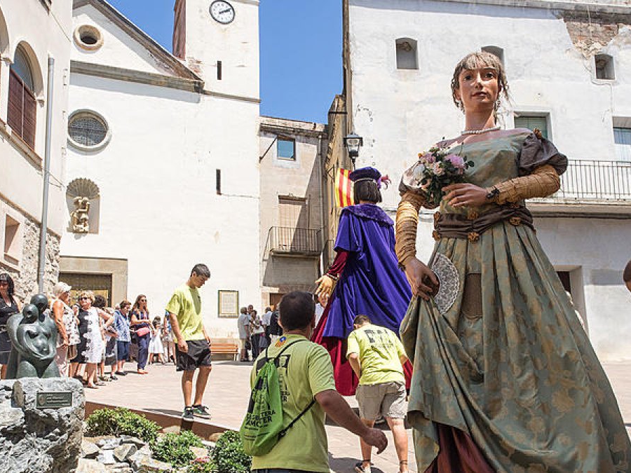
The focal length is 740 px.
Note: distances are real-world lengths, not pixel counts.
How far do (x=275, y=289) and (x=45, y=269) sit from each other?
1354cm

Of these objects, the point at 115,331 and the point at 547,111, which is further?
the point at 547,111

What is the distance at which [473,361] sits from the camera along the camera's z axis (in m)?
2.95

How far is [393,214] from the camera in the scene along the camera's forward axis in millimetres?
17659

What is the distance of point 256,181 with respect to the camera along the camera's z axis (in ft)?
86.2

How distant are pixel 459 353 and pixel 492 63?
142 cm

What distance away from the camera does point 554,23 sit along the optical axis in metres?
19.8

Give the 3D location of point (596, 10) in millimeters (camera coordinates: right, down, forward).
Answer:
(7667, -6169, 19938)

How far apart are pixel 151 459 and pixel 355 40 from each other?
47.6 feet

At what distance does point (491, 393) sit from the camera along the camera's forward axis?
9.46 feet

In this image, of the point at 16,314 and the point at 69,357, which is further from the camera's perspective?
the point at 69,357

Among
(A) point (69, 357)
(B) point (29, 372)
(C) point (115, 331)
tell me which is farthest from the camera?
(C) point (115, 331)

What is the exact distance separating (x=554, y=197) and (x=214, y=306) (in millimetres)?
11789

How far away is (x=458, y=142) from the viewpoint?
350 centimetres

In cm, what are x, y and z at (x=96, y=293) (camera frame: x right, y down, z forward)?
(-665, 175, 2302)

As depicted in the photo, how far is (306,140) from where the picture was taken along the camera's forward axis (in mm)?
31068

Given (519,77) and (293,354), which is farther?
(519,77)

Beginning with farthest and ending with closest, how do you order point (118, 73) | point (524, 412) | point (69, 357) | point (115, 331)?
point (118, 73) → point (115, 331) → point (69, 357) → point (524, 412)

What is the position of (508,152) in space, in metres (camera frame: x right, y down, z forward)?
(0.86, -0.38, 3.28)

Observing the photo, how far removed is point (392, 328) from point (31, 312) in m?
3.25

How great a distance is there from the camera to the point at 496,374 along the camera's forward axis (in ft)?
9.56

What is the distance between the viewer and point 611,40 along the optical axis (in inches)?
780

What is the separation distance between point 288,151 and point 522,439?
2835cm
